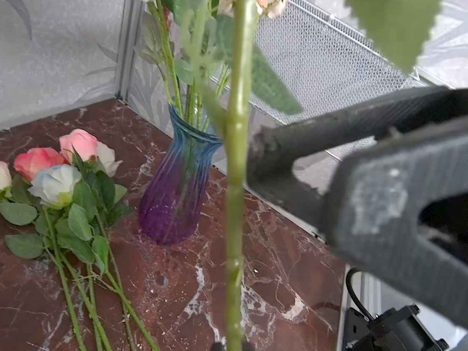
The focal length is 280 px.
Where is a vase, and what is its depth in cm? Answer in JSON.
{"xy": [173, 198], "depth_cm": 44.0}
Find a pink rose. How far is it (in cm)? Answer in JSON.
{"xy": [42, 158], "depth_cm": 44.8}
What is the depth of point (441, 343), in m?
0.369
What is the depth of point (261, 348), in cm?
43.7
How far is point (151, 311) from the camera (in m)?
0.408
